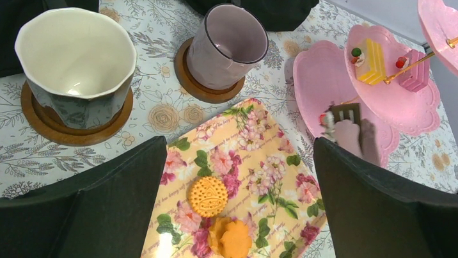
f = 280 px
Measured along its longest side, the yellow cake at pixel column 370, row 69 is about 7.2 cm.
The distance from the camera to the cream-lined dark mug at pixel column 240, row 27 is 38.1 cm.
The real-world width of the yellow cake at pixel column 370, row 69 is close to 4.4 cm.
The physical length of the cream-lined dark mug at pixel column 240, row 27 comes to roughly 11.5 cm.
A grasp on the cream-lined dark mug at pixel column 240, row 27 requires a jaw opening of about 7.9 cm.
